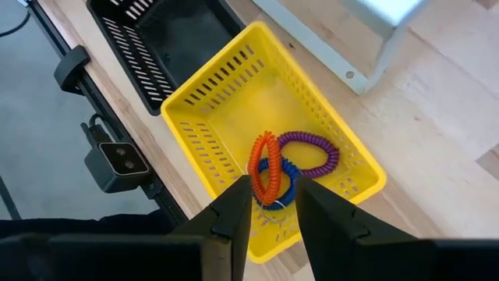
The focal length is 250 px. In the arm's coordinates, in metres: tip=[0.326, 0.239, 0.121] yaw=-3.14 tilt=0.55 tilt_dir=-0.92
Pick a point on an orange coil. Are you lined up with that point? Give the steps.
Orange coil: pixel (265, 167)
Where the gripper would land: (310, 171)
Gap right in the picture ≈ -0.039 m
Gap up in the picture ≈ 0.004 m
Picture right, in the arm's axes = (cos(yaw), sin(yaw)) = (cos(-3.14), sin(-3.14)) = (-1.000, -0.002)
Picture up, in the arm's axes = (-sin(yaw), cos(yaw)) = (0.002, -1.000)
Move = gap right × picture right + gap up × picture up = -0.039 × (-1.000, -0.002) + 0.004 × (0.002, -1.000) = (0.039, -0.004) m
Target = tip + move = (0.326, 0.239) + (0.039, -0.004) = (0.365, 0.235) m
Distance to move = √(0.039² + (-0.004)²) = 0.039 m
Lined up (within 0.02 m)? 0.039 ≥ 0.02, so no
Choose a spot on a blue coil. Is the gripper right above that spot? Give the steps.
Blue coil: pixel (282, 183)
Where the gripper would land: (310, 171)
Gap right in the picture ≈ -0.025 m
Gap up in the picture ≈ -0.011 m
Picture right, in the arm's axes = (cos(yaw), sin(yaw)) = (cos(-3.14), sin(-3.14)) = (-1.000, -0.002)
Picture up, in the arm's axes = (-sin(yaw), cos(yaw)) = (0.002, -1.000)
Move = gap right × picture right + gap up × picture up = -0.025 × (-1.000, -0.002) + (-0.011) × (0.002, -1.000) = (0.025, 0.011) m
Target = tip + move = (0.326, 0.239) + (0.025, 0.011) = (0.351, 0.250) m
Distance to move = √(0.025² + 0.011²) = 0.027 m
Lined up (within 0.02 m)? 0.027 ≥ 0.02, so no
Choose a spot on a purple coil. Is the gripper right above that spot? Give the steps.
Purple coil: pixel (312, 152)
Where the gripper would land: (310, 171)
Gap right in the picture ≈ 0.002 m
Gap up in the picture ≈ 0.017 m
Picture right, in the arm's axes = (cos(yaw), sin(yaw)) = (cos(-3.14), sin(-3.14)) = (-1.000, -0.002)
Picture up, in the arm's axes = (-sin(yaw), cos(yaw)) = (0.002, -1.000)
Move = gap right × picture right + gap up × picture up = 0.002 × (-1.000, -0.002) + 0.017 × (0.002, -1.000) = (-0.002, -0.017) m
Target = tip + move = (0.326, 0.239) + (-0.002, -0.017) = (0.324, 0.222) m
Distance to move = √((-0.002)² + (-0.017)²) = 0.017 m
Lined up (within 0.02 m)? 0.017 < 0.02, so yes
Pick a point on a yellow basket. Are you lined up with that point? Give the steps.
Yellow basket: pixel (242, 105)
Where the gripper would land: (310, 171)
Gap right in the picture ≈ -0.067 m
Gap up in the picture ≈ 0.065 m
Picture right, in the arm's axes = (cos(yaw), sin(yaw)) = (cos(-3.14), sin(-3.14)) = (-1.000, -0.002)
Picture up, in the arm's axes = (-sin(yaw), cos(yaw)) = (0.002, -1.000)
Move = gap right × picture right + gap up × picture up = -0.067 × (-1.000, -0.002) + 0.065 × (0.002, -1.000) = (0.067, -0.065) m
Target = tip + move = (0.326, 0.239) + (0.067, -0.065) = (0.393, 0.174) m
Distance to move = √(0.067² + (-0.065)²) = 0.093 m
Lined up (within 0.02 m)? 0.093 ≥ 0.02, so no
